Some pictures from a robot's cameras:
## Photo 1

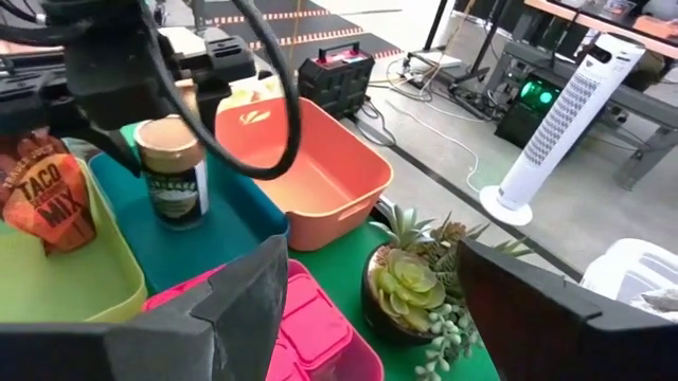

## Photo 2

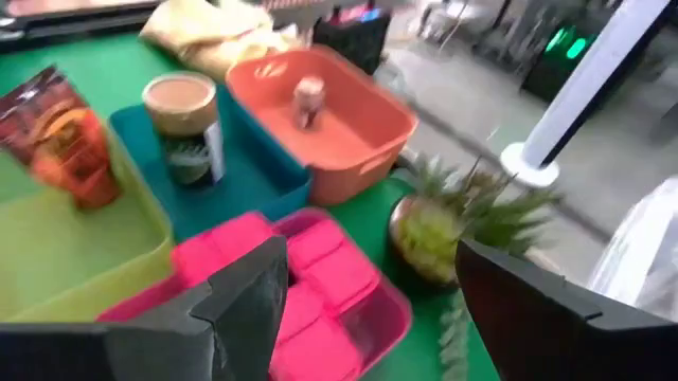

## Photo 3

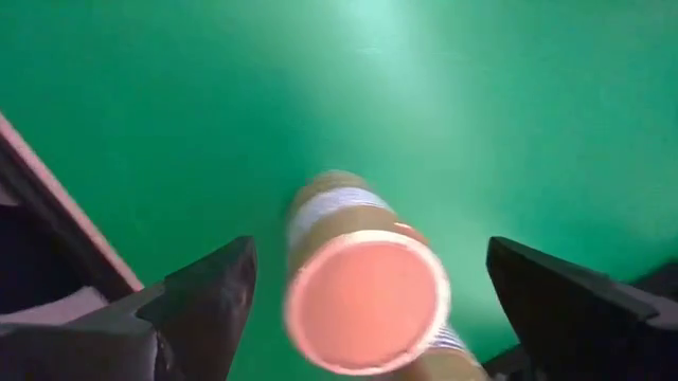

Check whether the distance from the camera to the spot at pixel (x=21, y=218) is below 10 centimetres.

no

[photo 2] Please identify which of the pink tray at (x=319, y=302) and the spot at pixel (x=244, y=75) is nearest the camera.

the pink tray at (x=319, y=302)

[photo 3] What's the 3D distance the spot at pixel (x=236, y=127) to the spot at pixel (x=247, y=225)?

about 7.3 centimetres

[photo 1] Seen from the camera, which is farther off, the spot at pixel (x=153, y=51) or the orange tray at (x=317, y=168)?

the orange tray at (x=317, y=168)

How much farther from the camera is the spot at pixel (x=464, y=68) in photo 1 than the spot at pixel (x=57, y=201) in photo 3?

327.2 centimetres

